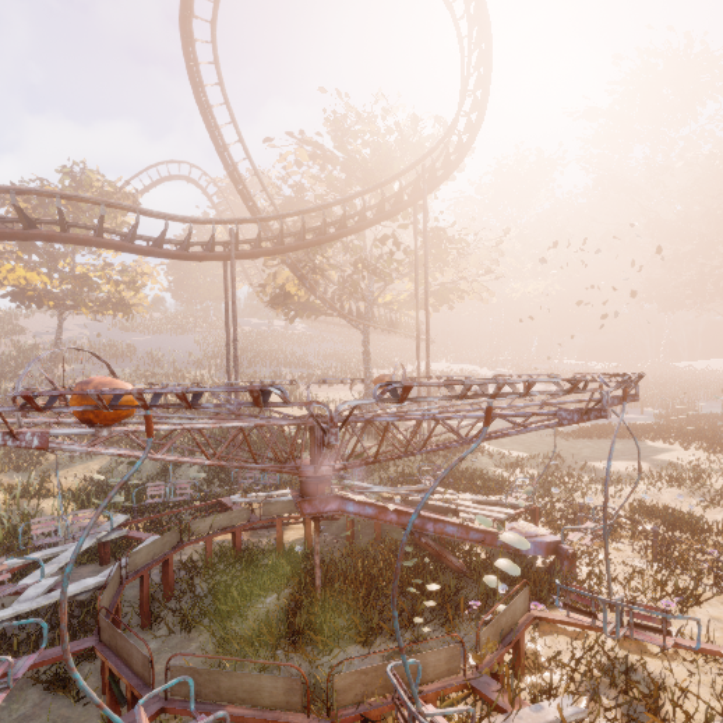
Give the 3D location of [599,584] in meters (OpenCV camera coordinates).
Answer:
(4.37, 4.10, 7.86)

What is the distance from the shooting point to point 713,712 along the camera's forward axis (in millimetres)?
4972

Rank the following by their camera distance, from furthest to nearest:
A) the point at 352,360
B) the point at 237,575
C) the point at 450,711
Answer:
the point at 352,360, the point at 237,575, the point at 450,711

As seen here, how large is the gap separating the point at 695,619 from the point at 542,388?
42792 mm

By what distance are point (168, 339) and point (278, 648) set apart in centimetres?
5627

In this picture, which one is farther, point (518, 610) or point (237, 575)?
point (237, 575)

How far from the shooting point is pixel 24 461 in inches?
806

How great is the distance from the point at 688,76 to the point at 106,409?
72.7m

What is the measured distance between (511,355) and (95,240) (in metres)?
54.9

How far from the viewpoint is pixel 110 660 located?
17.6 feet

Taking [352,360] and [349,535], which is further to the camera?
[352,360]

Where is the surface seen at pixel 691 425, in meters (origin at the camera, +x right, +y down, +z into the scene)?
(18.88, 3.68, 24.92)

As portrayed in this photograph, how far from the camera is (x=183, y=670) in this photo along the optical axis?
180 inches

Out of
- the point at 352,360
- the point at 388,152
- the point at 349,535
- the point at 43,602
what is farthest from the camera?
the point at 352,360

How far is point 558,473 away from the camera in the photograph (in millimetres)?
15454

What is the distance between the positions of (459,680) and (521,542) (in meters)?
2.04

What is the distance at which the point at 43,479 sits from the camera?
17496 mm

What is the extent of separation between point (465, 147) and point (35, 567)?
1986 cm

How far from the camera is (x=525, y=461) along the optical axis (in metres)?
18.2

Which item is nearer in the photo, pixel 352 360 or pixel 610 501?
pixel 610 501

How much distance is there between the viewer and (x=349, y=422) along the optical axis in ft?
22.9

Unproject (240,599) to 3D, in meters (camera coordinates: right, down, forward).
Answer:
(-2.17, 4.31, 7.87)

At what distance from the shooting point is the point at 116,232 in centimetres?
1588
